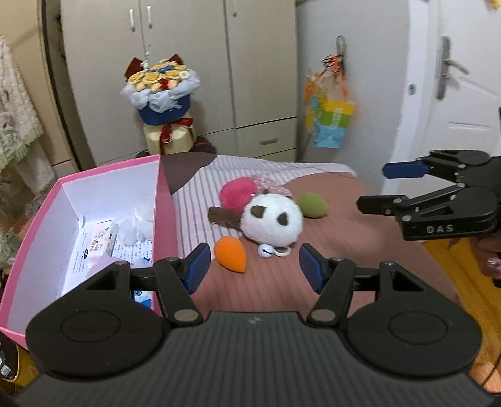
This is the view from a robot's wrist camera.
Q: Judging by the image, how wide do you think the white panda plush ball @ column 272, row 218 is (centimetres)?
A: 8.3 cm.
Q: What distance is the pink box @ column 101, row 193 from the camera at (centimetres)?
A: 34.5 cm.
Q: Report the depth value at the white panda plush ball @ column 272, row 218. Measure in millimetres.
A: 297 mm.
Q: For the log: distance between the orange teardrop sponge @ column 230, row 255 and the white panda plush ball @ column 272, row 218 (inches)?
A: 2.8 in.
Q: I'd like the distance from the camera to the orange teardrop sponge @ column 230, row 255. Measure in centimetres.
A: 29.0 cm.
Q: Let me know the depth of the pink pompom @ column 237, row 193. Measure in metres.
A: 0.349 m.
